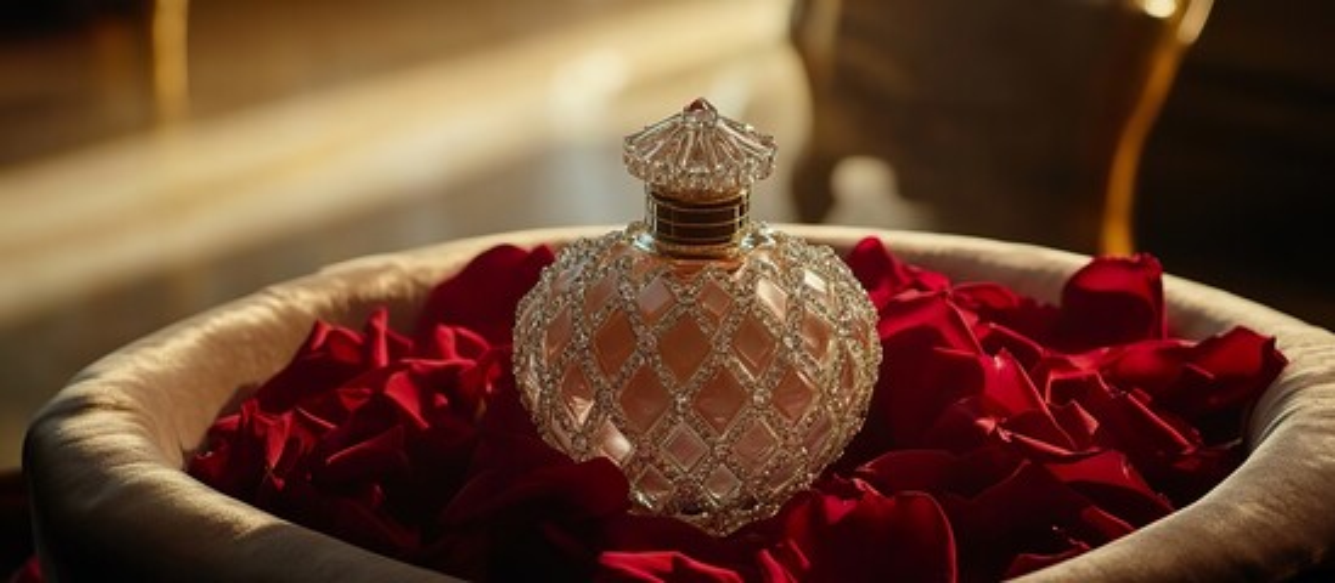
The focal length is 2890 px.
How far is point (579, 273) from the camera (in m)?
0.751
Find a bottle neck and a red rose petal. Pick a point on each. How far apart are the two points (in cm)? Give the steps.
Bottle neck: at (696, 222), depth: about 73.6 cm
Red rose petal: at (1112, 304), depth: about 83.3 cm
Gap in the image plane: about 12.3 cm
Depth gap = 83.3 - 73.6 = 9.7 cm
Total distance = sqrt(gap in the image plane^2 + depth gap^2) = sqrt(12.3^2 + 9.7^2) = 15.7 cm
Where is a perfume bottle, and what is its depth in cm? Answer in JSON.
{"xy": [701, 338], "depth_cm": 73.6}
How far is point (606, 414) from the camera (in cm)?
73.3
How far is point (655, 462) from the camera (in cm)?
73.5
